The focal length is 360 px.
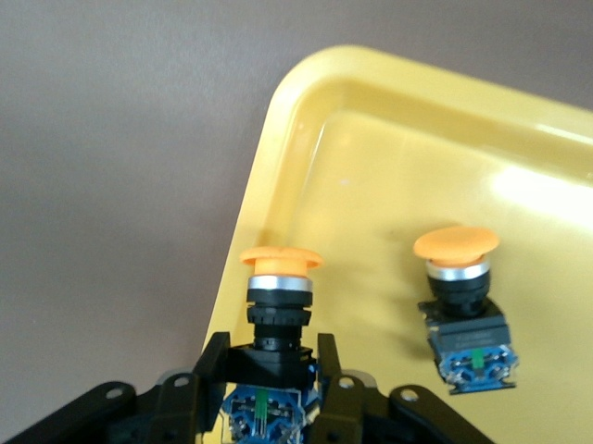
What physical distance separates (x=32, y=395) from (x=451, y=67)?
340 millimetres

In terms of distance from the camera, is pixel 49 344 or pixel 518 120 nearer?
pixel 518 120

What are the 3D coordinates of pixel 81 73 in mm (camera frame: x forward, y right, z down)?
(208, -128, -88)

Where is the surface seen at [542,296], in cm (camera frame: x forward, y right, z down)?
(19.4, 13.3, 4.0)

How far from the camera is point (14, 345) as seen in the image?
245mm

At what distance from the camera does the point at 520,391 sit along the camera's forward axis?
20.4cm

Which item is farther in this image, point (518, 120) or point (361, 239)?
point (361, 239)

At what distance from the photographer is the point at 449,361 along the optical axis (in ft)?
0.580

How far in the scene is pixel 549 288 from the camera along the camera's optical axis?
0.633 feet

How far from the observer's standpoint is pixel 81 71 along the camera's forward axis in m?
0.208

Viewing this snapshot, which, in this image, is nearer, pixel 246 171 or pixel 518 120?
pixel 518 120

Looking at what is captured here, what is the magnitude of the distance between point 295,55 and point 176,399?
170 mm

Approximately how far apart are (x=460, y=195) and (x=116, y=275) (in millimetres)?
211

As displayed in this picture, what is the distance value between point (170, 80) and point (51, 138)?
0.085 m

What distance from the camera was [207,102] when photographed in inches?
7.92

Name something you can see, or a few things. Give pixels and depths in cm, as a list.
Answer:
- yellow button [279, 296]: 14.3 cm

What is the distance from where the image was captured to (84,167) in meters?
0.217

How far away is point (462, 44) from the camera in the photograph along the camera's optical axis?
17.9 centimetres
